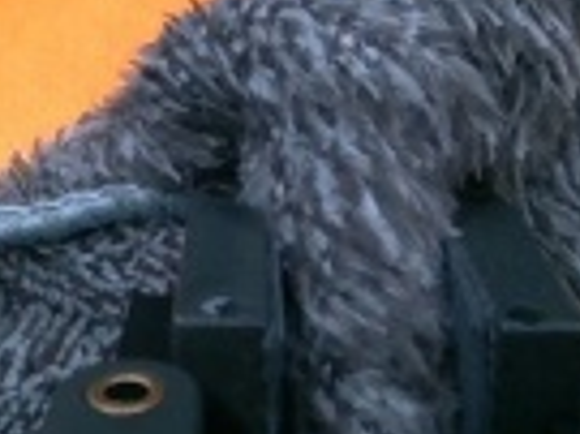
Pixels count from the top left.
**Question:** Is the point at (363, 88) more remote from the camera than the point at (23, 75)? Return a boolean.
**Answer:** False

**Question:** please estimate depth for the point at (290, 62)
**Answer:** Approx. 3.3 inches.

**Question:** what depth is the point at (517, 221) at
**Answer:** Approx. 3.4 inches.

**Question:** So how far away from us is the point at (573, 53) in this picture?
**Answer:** Approx. 3.6 inches.

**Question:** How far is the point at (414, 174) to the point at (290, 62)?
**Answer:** Approx. 0.6 inches.

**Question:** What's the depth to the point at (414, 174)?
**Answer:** Approx. 3.3 inches.

